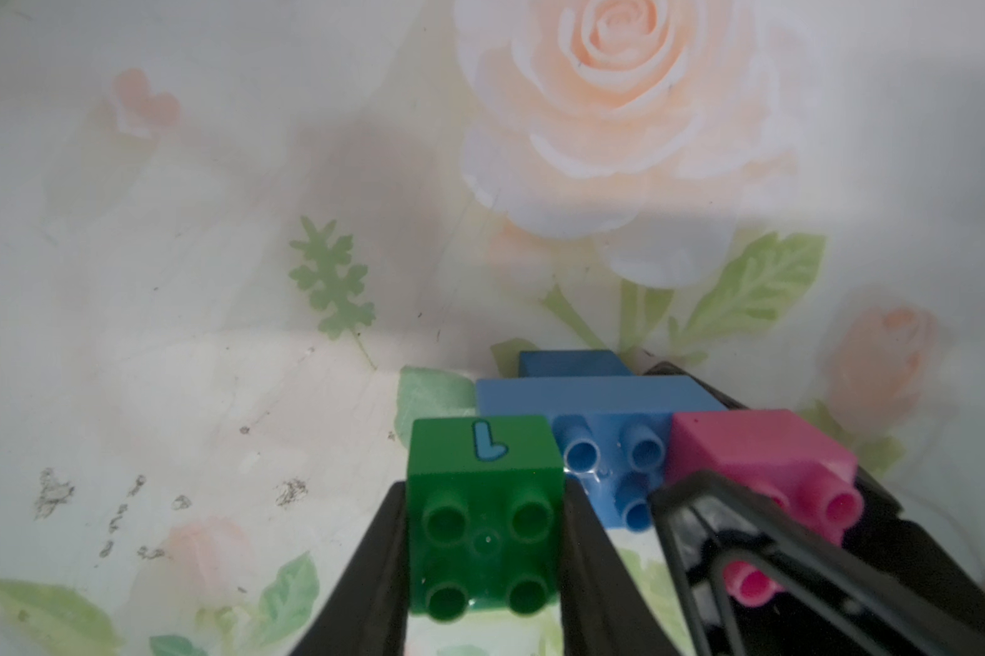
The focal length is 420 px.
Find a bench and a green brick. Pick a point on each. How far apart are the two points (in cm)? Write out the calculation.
Bench: pixel (162, 233), depth ≈ 12.6 cm
Green brick: pixel (486, 529), depth ≈ 8.2 cm
Offset in the image plane ≈ 11.3 cm
Depth offset = 12.6 - 8.2 = 4.4 cm
Straight-line distance = √(offset in the image plane² + depth offset²) = √(11.3² + 4.4²) = 12.1 cm
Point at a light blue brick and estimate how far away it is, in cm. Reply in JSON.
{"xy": [602, 401], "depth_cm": 11.4}
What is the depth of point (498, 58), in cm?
12.8
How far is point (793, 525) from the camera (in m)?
0.08
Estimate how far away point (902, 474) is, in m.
0.18
